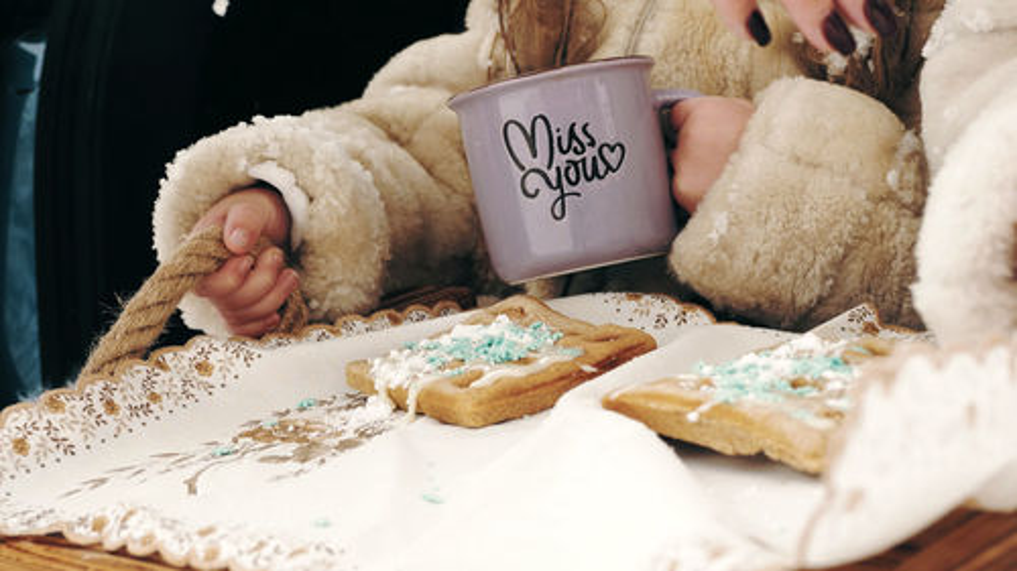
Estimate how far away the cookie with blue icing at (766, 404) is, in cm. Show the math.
Edges: (603, 398), (852, 405)
Actual span ≈ 8.9 cm
Span in the image = √((852 − 603)² + (405 − 398)²) = 249 px
Focal length ≈ 2220 px
Distance from the camera = focal length × actual span ÷ span in the image = 2220 × 8.9 ÷ 249 = 79.3 cm
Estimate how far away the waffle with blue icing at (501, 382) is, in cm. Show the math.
Edges: (346, 378), (655, 341)
Actual span ≈ 12.7 cm
Span in the image = √((655 − 346)² + (378 − 341)²) = 311 px
Distance from the camera = focal length × actual span ÷ span in the image = 2220 × 12.7 ÷ 311 = 90.7 cm
